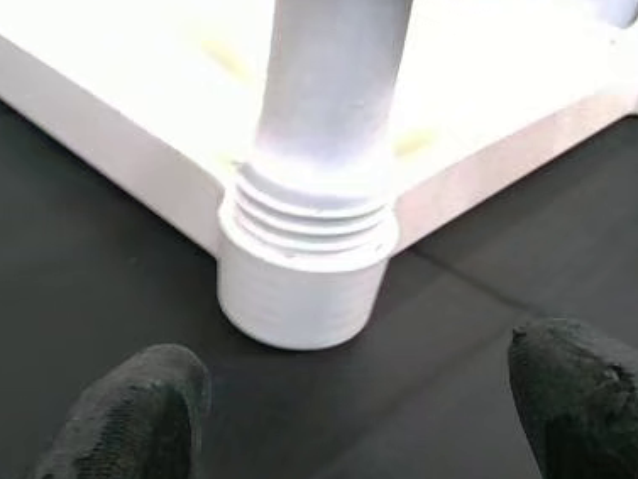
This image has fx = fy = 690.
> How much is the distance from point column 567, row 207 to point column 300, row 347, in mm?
195
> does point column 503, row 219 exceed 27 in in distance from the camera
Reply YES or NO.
NO
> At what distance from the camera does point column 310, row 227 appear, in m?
0.195
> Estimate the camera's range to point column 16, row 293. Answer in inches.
8.7
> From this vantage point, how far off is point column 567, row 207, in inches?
13.8
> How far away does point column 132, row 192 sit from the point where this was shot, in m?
0.264
